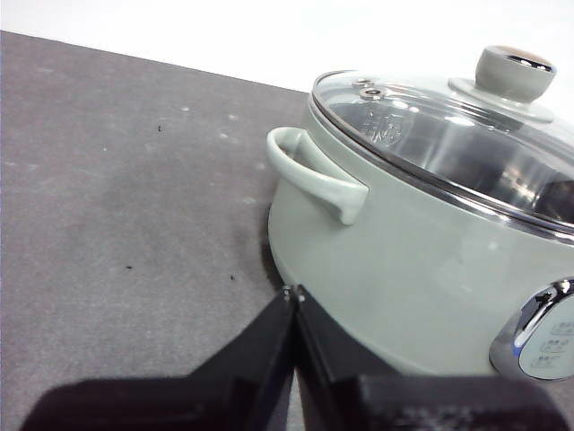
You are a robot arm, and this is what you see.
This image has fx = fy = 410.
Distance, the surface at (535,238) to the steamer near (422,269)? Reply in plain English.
Between the surface at (535,238) and the steamer near (422,269), the distance is 0.052 metres.
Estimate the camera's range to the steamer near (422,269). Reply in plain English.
From the lens, the steamer near (422,269) is about 0.206 metres away.
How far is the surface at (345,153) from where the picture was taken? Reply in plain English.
The surface at (345,153) is at a depth of 0.221 metres.
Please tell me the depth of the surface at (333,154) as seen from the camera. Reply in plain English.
Relative to the camera, the surface at (333,154) sits at a depth of 0.229 metres.
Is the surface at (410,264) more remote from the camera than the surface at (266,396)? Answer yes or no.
Yes
